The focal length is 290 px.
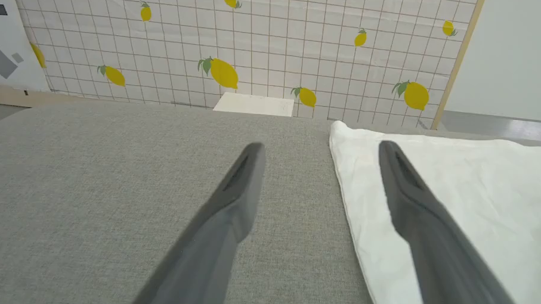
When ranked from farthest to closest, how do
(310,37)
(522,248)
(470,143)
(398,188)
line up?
(310,37), (470,143), (522,248), (398,188)

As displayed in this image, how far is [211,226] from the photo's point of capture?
80 millimetres

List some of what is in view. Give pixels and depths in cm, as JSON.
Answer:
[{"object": "wall", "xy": [264, 16], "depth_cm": 78.0}]

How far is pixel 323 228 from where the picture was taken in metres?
0.24

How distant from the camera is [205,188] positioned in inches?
11.07

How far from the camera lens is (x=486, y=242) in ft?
0.73

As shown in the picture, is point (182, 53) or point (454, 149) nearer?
point (454, 149)

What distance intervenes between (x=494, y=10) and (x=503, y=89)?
303 millimetres

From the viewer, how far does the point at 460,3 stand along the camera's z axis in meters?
0.68

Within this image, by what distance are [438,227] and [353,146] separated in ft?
0.88

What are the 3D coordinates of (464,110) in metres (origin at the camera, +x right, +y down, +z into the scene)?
(0.744, -0.157, 1.015)

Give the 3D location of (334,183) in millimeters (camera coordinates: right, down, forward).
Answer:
(63, 31, 285)

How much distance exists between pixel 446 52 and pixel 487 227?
2.295ft

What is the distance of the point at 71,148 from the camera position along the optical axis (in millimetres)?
338

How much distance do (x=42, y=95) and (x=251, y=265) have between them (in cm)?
117.8

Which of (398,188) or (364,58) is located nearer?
(398,188)

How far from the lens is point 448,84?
809 millimetres

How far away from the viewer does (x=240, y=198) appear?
3.53 inches
